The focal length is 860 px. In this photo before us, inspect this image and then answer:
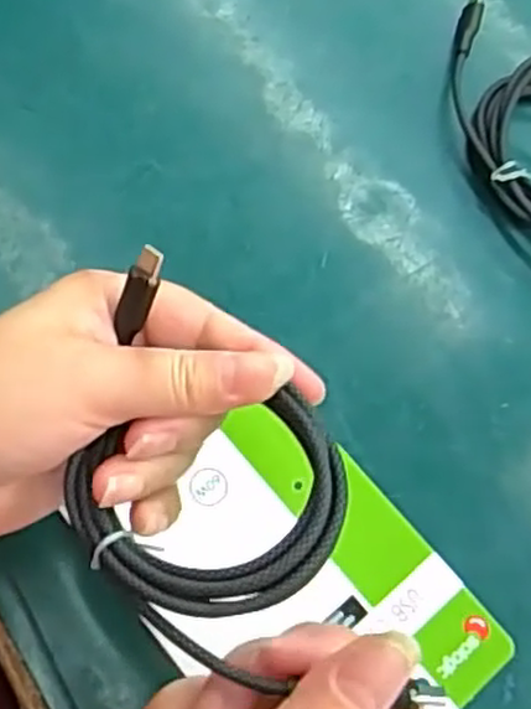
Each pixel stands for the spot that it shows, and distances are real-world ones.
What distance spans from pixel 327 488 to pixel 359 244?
15.5cm

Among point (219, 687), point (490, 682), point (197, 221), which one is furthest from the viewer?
point (197, 221)

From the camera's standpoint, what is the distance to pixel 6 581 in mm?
313

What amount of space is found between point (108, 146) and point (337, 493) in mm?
209

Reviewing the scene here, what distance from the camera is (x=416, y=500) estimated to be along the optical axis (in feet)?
1.11

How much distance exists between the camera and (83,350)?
9.72 inches

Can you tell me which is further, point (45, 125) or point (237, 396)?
point (45, 125)

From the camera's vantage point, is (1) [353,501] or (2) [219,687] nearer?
(2) [219,687]

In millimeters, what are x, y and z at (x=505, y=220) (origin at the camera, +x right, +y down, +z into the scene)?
(107, -60, 388)

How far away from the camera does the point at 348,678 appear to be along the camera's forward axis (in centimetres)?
21.1

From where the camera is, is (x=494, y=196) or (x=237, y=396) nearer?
(x=237, y=396)

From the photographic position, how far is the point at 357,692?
210 millimetres

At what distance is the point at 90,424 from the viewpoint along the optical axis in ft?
0.80

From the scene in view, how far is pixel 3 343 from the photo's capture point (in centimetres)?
24.7

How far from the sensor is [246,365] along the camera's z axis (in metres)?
0.25

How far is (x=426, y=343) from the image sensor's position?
0.36 meters

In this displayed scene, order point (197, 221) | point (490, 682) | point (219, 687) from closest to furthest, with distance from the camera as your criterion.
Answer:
point (219, 687) → point (490, 682) → point (197, 221)

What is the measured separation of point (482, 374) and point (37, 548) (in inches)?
7.49

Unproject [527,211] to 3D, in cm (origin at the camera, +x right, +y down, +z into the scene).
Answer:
(11.5, -6.3, 38.2)

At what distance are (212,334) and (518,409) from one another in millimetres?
152

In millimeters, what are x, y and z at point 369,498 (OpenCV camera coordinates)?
(40, 55, 336)

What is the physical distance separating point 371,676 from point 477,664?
0.411 ft

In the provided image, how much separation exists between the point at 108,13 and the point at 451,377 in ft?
0.77
